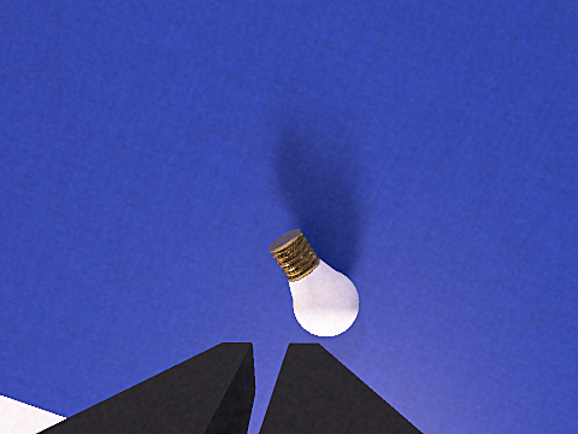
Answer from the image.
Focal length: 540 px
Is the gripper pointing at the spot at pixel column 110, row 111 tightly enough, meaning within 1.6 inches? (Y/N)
N
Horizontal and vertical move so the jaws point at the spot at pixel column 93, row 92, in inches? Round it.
left by 4 inches / up by 1 inch
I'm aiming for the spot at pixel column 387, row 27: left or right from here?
right
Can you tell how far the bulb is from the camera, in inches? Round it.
9 inches
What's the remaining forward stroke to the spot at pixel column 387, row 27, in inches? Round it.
5 inches
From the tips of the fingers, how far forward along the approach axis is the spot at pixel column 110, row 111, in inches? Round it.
6 inches
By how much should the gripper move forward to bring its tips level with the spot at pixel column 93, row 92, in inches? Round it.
6 inches
